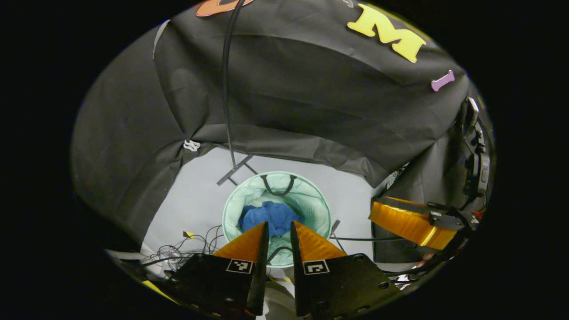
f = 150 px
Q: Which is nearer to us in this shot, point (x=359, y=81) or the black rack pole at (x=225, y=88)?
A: the black rack pole at (x=225, y=88)
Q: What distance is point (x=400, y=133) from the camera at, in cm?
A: 63 cm
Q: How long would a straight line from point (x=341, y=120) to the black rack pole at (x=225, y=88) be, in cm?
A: 58 cm
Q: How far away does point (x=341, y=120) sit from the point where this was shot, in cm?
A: 67 cm
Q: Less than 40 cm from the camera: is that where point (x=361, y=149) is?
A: no
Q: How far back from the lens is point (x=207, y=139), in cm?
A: 89 cm
